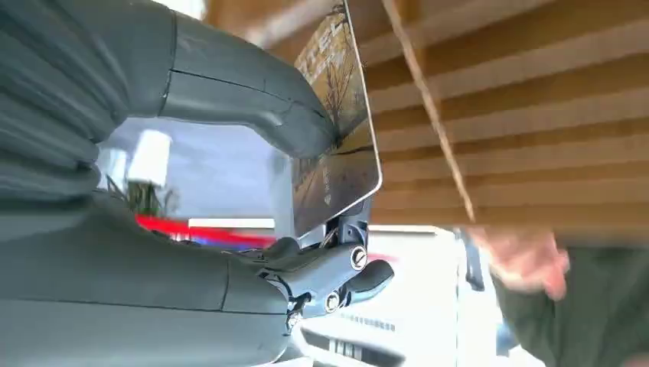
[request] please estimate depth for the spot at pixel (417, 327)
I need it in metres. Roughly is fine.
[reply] about 4.9 metres
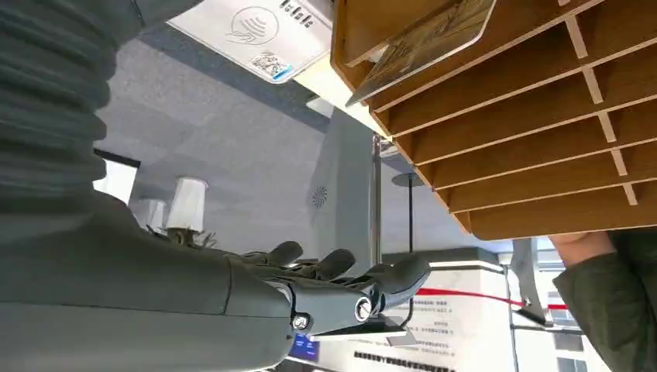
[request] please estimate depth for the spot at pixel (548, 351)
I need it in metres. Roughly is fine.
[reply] about 4.7 metres
